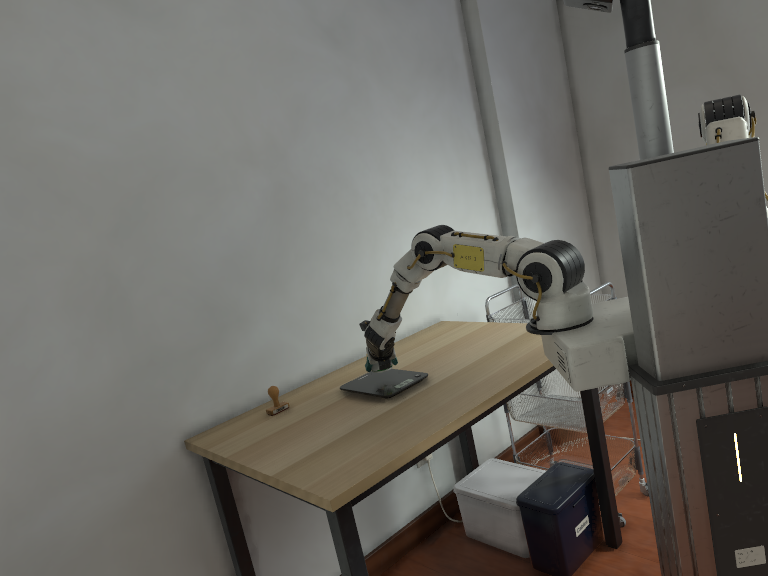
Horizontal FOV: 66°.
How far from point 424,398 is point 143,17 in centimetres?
123.7

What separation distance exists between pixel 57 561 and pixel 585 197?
8.329ft

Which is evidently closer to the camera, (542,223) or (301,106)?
(301,106)

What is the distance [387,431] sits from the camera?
4.524ft

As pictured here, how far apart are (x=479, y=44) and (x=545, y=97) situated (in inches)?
17.79

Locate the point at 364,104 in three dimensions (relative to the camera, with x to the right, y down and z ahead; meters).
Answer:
(-0.068, -0.636, 2.066)

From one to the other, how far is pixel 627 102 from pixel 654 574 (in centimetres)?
190.7

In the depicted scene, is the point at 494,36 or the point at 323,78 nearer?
the point at 323,78

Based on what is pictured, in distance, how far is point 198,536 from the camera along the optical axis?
1635mm

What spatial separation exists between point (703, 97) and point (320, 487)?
2.22 metres

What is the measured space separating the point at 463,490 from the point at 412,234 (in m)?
0.93

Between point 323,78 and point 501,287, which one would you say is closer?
point 323,78

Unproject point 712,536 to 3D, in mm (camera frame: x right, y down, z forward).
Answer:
(524, 397, 951)

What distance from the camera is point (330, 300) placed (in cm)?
195.2

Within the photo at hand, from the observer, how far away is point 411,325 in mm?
2198

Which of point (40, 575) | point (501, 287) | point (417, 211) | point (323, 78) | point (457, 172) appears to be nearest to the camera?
point (40, 575)

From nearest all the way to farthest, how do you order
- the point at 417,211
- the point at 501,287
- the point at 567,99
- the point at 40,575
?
the point at 40,575, the point at 417,211, the point at 501,287, the point at 567,99

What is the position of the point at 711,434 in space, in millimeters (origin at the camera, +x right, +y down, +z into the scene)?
(506, 227, 921)

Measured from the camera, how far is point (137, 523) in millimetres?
1527

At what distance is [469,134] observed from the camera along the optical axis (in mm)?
2441

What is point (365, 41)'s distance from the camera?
6.807ft

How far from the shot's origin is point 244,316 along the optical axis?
5.715 feet

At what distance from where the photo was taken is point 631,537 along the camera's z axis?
196.4 cm
